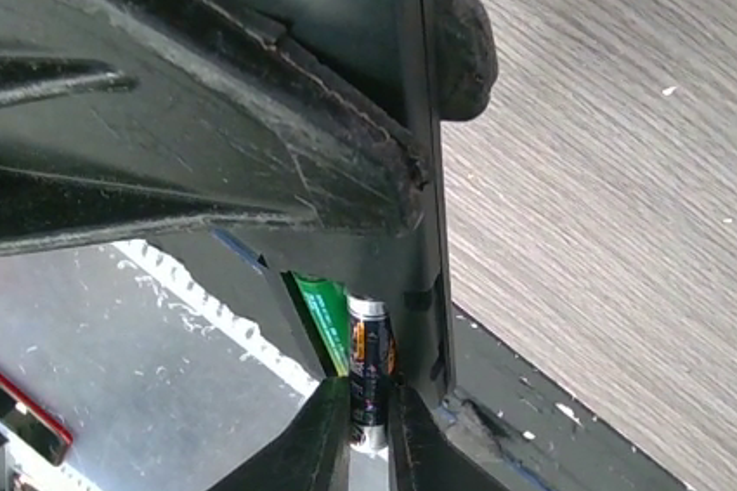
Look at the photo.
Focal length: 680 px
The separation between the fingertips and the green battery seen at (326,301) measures 0.032 m.
